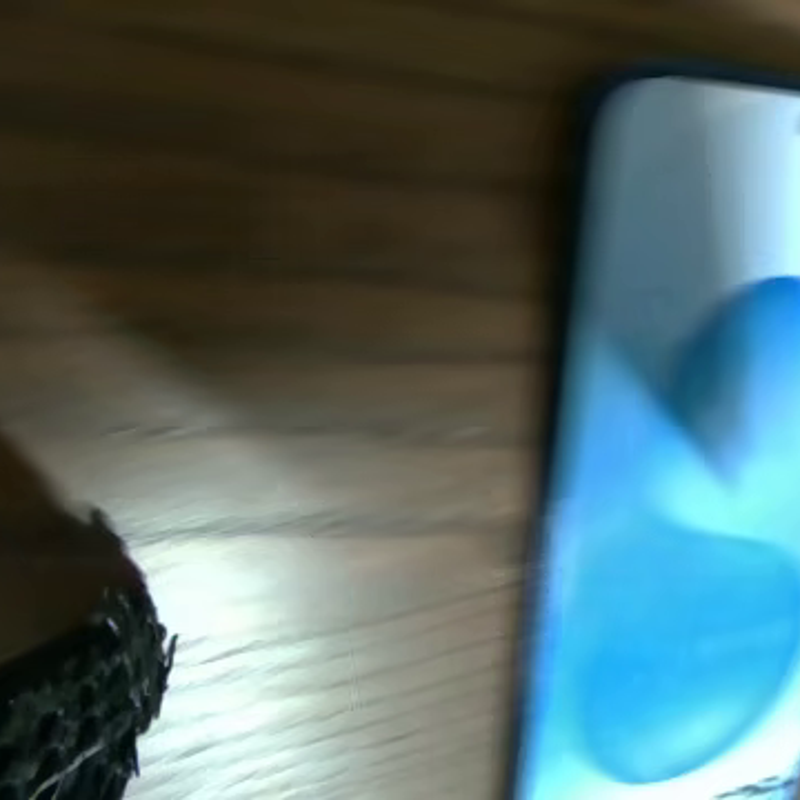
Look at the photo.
Looking through the wrist camera, the vertical separation between the gripper's forward line and the phone is 0.05 metres up.
To be level with the phone, the gripper must still advance 0.04 metres.
I need to move sideways to line up with the phone, and the move is 0.04 metres right.
